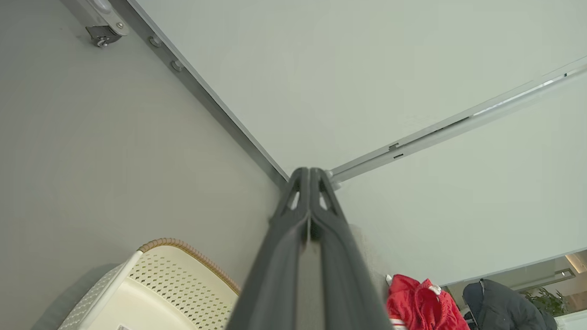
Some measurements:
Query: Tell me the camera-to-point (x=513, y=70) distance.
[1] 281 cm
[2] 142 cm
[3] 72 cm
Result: 3
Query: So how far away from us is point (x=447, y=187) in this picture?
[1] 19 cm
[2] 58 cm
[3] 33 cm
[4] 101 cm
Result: 4
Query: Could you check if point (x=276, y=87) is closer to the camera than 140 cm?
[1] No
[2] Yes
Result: 2
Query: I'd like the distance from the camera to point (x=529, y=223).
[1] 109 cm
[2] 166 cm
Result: 1
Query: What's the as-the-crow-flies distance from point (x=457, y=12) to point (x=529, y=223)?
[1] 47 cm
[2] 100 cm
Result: 2
